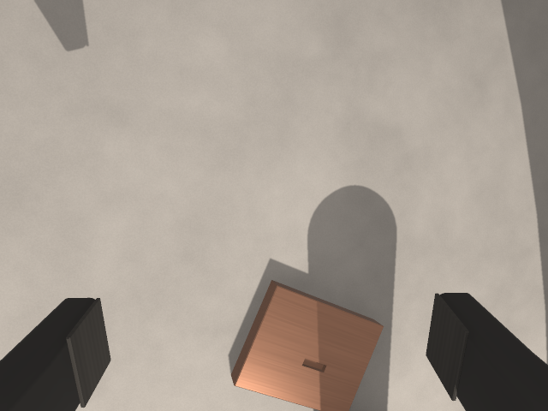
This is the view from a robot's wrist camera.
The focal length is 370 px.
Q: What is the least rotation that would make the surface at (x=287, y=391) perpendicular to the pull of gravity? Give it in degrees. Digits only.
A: 0
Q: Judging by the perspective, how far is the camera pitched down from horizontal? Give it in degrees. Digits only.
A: 74
